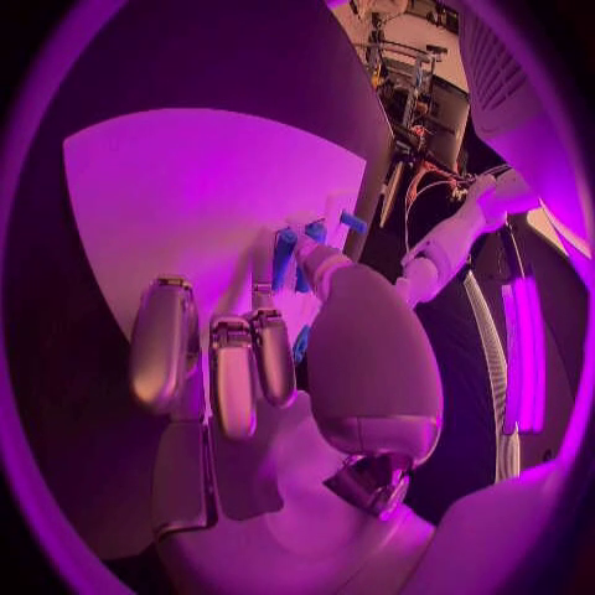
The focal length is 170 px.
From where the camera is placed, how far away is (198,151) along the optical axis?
6.5 cm

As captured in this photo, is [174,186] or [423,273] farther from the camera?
[423,273]

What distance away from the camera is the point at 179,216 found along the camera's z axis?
72 mm

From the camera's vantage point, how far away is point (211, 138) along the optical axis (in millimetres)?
67

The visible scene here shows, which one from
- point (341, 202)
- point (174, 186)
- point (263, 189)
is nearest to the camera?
point (174, 186)

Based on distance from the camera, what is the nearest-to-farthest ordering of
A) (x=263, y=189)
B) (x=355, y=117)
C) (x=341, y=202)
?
(x=263, y=189) < (x=355, y=117) < (x=341, y=202)

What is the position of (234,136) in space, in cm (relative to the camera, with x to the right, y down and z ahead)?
(-3.4, -7.4, 7.7)

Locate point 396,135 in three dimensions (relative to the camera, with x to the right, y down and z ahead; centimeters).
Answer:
(37.5, -46.9, 43.6)

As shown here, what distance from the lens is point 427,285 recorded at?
309 millimetres

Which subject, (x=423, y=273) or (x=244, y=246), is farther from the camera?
(x=423, y=273)

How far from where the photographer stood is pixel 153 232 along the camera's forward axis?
6.3cm

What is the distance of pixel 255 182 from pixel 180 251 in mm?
62

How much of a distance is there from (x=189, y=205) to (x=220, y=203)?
20 mm

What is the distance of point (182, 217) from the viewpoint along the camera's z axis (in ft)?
0.242

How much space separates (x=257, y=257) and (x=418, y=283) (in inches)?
14.27

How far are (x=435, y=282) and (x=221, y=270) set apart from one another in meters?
0.425

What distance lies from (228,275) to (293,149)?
0.097 m

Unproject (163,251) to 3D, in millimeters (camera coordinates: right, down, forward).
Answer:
(-69, -19, 71)

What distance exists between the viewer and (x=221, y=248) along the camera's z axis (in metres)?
0.104

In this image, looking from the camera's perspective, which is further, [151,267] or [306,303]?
[306,303]

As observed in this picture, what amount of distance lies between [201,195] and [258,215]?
1.93 inches

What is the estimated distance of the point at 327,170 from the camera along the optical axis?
0.570 feet

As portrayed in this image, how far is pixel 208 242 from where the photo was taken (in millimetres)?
94
